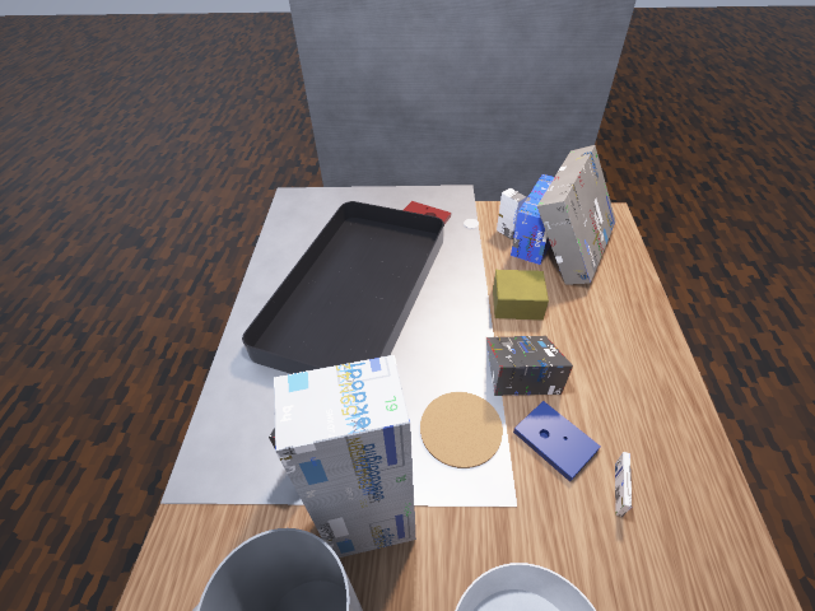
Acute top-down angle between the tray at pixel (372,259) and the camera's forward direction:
21 deg
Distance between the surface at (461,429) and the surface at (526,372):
9.7 centimetres
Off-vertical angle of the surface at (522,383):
0 deg
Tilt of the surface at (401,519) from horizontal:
90 deg
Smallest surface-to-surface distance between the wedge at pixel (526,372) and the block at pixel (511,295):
2.7 centimetres
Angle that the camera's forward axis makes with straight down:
43 deg
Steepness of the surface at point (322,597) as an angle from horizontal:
0 deg
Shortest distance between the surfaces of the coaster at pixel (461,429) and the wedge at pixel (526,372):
1.4 centimetres
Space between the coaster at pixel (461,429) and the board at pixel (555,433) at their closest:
1.2 centimetres
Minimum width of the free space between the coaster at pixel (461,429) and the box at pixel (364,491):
4.5 centimetres
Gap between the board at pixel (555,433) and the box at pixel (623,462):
2.0 centimetres
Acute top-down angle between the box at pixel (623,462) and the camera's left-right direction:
74 deg
